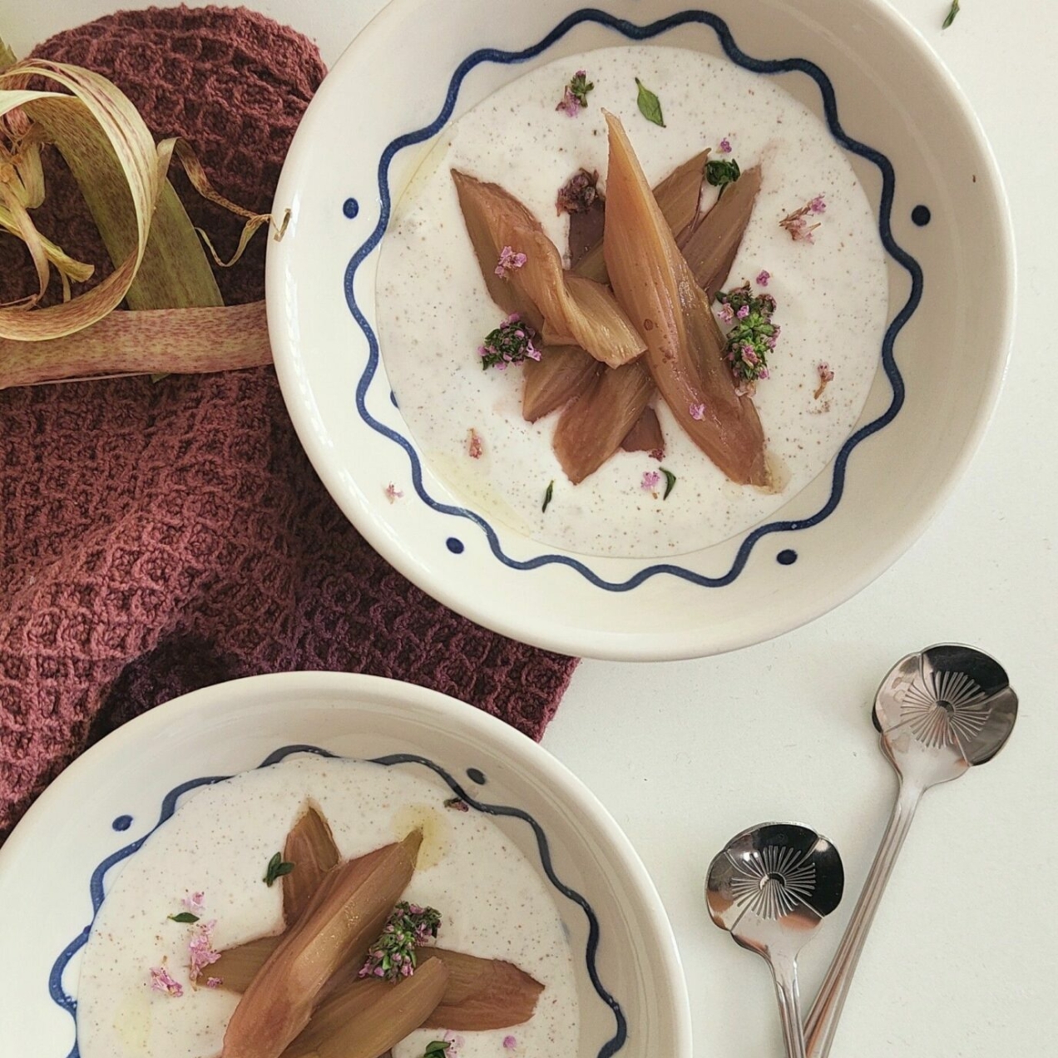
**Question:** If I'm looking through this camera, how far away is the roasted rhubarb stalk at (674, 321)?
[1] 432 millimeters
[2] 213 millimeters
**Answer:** 1

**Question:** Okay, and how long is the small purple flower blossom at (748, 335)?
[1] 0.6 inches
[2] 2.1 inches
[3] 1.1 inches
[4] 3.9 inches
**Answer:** 3

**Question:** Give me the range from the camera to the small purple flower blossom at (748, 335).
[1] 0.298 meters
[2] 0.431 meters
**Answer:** 2

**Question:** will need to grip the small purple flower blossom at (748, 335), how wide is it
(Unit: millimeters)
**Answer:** 13 millimeters

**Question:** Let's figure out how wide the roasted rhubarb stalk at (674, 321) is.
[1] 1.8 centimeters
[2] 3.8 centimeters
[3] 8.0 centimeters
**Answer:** 1

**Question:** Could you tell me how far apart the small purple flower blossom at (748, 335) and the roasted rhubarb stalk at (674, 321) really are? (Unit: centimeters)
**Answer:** 1.9 centimeters

